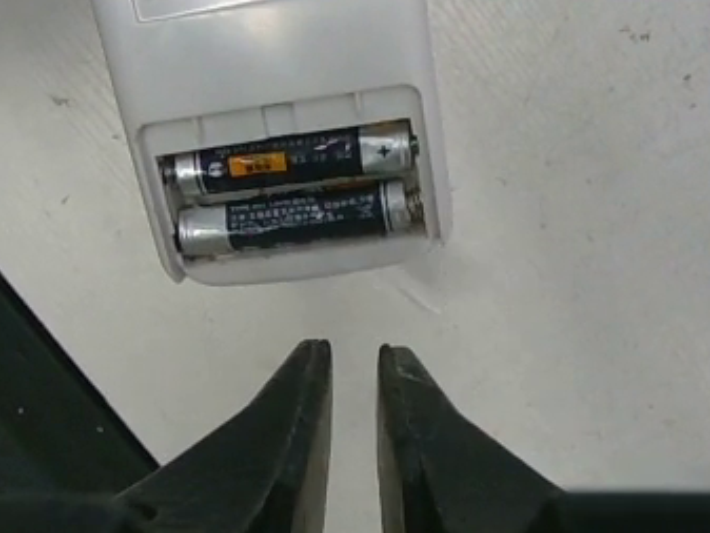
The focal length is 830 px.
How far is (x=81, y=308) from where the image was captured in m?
0.349

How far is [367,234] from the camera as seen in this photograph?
0.148m

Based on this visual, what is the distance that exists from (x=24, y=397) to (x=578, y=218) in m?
0.246

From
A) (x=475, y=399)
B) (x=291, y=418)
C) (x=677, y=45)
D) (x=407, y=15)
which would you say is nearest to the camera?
(x=291, y=418)

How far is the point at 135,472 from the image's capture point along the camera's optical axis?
368 mm

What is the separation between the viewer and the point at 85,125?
33.0 cm

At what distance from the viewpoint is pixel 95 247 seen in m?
0.342

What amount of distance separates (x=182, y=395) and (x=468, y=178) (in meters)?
0.152

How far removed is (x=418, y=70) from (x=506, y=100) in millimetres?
200

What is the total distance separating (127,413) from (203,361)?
0.138ft

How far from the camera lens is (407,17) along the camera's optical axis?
13.0 cm

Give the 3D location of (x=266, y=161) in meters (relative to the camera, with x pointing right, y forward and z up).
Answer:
(-0.015, 0.142, 0.018)

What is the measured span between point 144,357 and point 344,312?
3.44 inches

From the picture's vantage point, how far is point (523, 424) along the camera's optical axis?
0.359m

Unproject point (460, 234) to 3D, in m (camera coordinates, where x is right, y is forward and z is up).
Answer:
(0.043, 0.339, 0.013)

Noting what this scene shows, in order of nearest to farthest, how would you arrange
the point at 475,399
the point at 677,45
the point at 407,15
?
the point at 407,15 → the point at 677,45 → the point at 475,399

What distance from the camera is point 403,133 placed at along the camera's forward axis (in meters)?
0.139

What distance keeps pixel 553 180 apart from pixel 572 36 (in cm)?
5.6

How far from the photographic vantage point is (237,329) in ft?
1.149

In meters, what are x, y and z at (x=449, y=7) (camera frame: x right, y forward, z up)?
(0.036, 0.316, 0.099)

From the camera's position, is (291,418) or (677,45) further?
(677,45)

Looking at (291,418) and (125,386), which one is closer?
(291,418)

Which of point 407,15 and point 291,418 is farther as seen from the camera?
point 407,15
